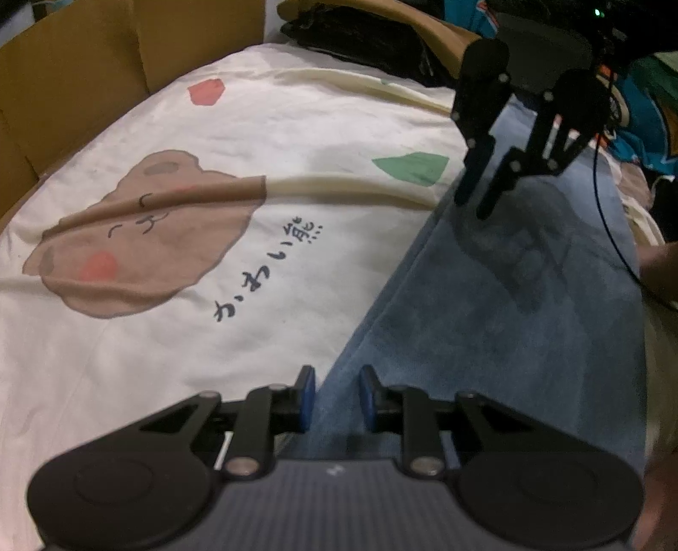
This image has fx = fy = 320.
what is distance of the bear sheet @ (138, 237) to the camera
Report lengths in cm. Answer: 21.1 cm
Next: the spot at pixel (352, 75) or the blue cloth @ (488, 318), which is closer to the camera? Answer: The blue cloth @ (488, 318)
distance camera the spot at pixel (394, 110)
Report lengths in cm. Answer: 31.8 cm
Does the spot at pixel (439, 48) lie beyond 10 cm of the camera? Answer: Yes
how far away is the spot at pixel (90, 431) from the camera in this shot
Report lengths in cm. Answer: 13.7 cm
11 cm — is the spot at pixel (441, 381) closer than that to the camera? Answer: No
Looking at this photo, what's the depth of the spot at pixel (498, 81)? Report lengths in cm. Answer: 18.7 cm
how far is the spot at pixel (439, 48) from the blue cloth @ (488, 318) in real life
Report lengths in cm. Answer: 35.5 cm
